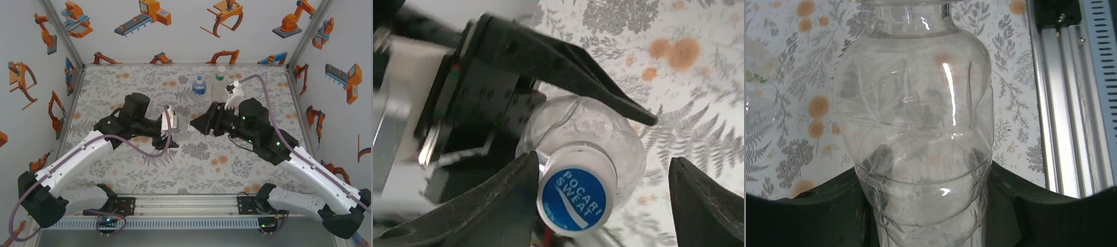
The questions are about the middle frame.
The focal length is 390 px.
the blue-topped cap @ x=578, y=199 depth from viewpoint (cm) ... 14.3
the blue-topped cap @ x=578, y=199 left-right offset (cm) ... left: 0.9
